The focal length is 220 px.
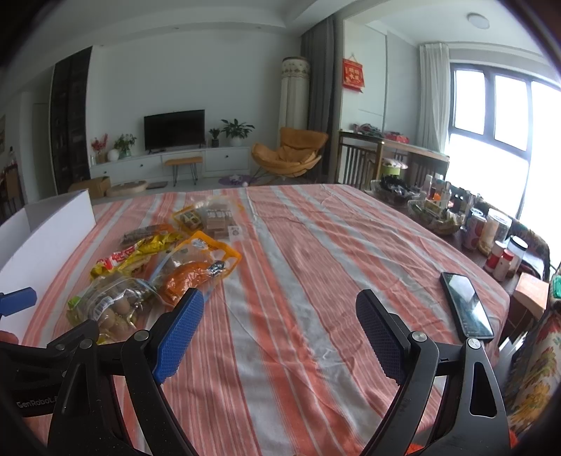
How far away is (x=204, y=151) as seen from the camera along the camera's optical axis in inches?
102.83

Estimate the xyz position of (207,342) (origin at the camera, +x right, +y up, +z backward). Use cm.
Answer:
(-7.7, -11.9, -20.6)

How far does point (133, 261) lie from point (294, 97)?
9.561 feet

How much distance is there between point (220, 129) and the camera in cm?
269.6

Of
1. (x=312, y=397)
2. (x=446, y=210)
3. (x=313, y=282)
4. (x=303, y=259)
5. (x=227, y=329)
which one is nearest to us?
(x=312, y=397)

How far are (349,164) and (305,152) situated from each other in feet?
1.720

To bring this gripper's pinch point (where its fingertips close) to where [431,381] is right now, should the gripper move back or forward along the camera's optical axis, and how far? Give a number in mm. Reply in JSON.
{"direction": "back", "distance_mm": 87}

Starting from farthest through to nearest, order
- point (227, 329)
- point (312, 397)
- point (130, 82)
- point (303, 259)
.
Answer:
point (130, 82) > point (303, 259) > point (227, 329) > point (312, 397)

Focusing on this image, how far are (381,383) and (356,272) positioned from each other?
0.191m

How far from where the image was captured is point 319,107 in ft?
7.860

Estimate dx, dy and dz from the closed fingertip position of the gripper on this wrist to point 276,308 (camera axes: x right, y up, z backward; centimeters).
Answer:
(-0.4, -5.8, -13.0)

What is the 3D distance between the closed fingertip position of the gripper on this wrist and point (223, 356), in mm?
125

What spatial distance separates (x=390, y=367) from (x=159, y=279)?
0.263 metres

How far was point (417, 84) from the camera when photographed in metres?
2.254

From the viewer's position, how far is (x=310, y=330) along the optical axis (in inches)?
8.98

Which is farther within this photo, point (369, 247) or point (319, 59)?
point (319, 59)

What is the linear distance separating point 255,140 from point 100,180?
2.279 m

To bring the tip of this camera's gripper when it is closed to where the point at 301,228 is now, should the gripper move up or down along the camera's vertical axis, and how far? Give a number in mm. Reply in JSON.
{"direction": "up", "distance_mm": 46}

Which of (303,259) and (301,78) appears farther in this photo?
(301,78)

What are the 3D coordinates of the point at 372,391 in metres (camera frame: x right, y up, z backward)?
(0.091, -0.153, -0.153)

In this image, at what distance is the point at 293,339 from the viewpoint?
218mm

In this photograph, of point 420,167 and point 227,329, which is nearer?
point 227,329

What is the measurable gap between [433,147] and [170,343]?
3.489 metres

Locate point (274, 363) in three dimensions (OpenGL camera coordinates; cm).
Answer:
(-0.4, -13.1, -18.9)

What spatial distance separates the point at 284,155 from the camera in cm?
234.6

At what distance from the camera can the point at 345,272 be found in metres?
0.328

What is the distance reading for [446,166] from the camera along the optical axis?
87.99 inches
